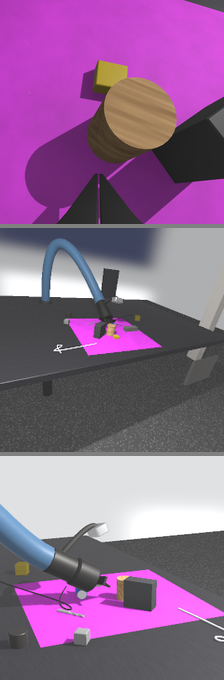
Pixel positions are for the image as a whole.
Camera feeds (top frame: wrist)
The arm's lateral step to align the jaws with the box at (x=205, y=143) is 2 inches to the right.
Of the cylinder and the block at (x=108, y=76), the one with less distance to the fingertips is the cylinder.
